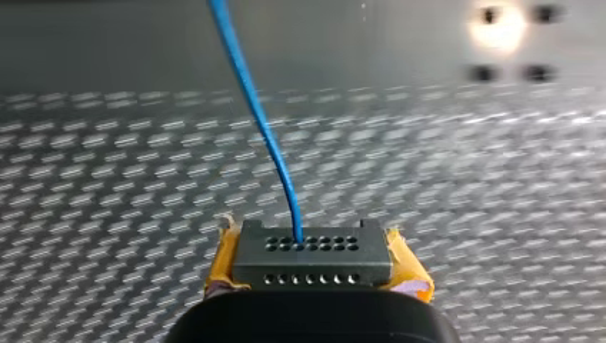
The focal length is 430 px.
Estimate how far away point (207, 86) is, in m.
0.244
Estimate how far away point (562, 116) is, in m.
0.244
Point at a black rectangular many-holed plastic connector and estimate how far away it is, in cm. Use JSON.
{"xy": [339, 260], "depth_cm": 11.1}
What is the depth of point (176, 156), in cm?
26.2
